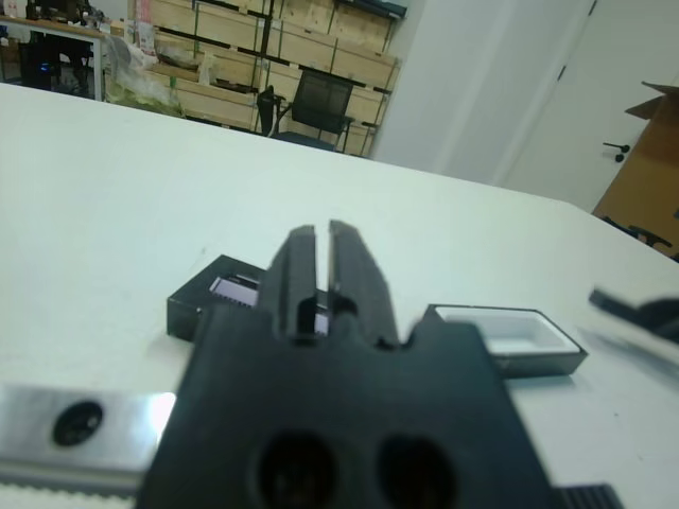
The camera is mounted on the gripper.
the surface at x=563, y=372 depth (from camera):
225 millimetres
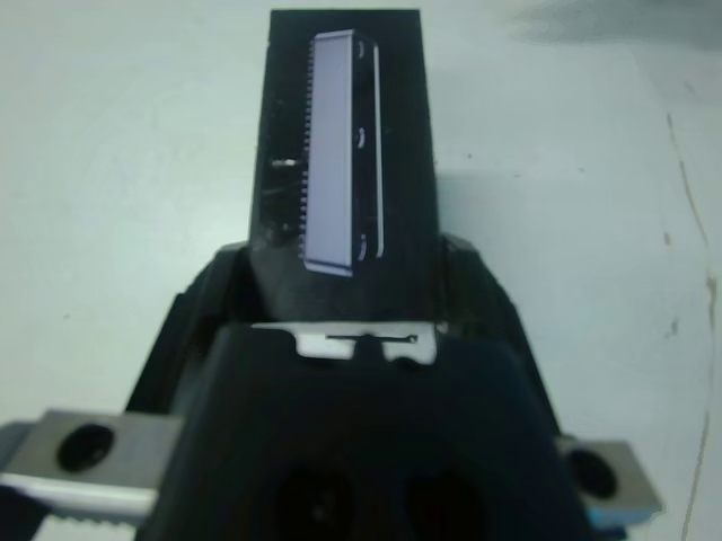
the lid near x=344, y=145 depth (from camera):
106 millimetres
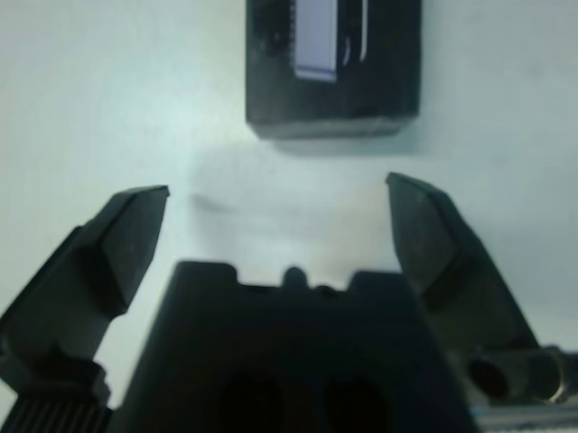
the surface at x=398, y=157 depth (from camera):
110 millimetres
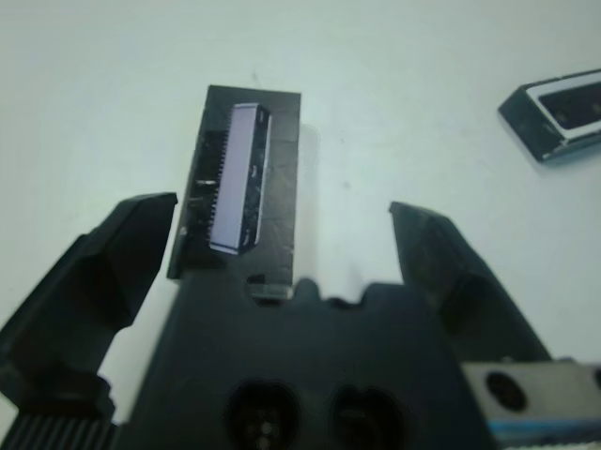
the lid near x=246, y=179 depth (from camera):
133 millimetres
